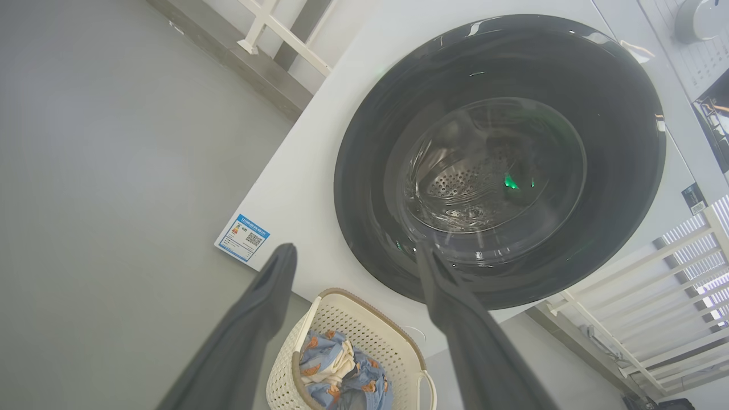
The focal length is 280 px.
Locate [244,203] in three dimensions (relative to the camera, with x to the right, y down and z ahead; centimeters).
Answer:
(-20.5, 0.8, 49.6)

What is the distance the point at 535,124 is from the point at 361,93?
0.250 m

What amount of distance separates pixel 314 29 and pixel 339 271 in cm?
91.6

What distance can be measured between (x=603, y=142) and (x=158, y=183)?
79.4 cm

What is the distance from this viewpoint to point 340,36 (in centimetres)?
105.1

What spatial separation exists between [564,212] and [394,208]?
0.915ft

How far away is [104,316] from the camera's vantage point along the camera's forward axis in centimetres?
39.7

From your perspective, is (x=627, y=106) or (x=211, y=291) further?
(x=211, y=291)

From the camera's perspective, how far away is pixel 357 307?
1.876 ft

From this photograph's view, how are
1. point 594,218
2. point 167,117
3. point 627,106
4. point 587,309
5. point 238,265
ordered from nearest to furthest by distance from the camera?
point 627,106
point 594,218
point 238,265
point 167,117
point 587,309

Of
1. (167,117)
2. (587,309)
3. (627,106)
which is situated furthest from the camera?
(587,309)

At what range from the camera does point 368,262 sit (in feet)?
1.646

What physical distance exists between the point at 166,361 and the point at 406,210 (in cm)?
43.7

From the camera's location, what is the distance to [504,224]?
1.668 feet

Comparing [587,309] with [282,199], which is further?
[587,309]

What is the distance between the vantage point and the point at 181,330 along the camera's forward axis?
1.472 feet

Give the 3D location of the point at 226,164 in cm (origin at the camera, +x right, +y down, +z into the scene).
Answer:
(-36.1, -9.2, 75.9)

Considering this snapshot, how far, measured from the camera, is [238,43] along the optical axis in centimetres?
107.8

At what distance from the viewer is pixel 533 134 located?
1.338 feet

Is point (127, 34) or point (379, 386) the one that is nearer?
point (379, 386)

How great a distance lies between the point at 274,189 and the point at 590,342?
6.940 feet

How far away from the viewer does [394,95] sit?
1.134ft

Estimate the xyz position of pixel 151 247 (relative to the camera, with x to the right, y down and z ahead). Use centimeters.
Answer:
(-37.6, 8.7, 50.3)
